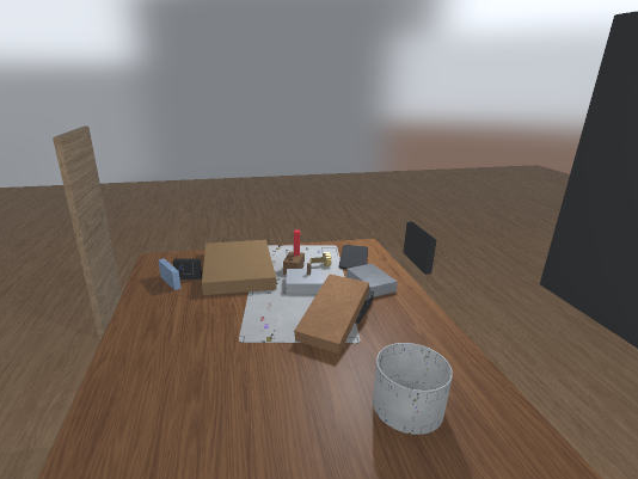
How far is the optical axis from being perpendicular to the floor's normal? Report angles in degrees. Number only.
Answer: 22
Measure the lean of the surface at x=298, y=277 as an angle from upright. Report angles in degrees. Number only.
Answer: 89
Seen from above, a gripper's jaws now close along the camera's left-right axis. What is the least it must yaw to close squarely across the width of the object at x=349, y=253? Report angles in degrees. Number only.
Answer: 7
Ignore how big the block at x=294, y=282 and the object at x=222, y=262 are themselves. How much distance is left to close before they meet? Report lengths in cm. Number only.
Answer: 2
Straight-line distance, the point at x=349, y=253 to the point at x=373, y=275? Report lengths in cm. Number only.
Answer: 18
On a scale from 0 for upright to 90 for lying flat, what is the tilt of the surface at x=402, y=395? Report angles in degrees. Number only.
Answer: 0
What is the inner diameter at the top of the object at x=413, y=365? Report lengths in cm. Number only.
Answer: 10
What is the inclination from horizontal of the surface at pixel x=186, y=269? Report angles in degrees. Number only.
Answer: 90
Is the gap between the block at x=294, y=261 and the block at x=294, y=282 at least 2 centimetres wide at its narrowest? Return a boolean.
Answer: False
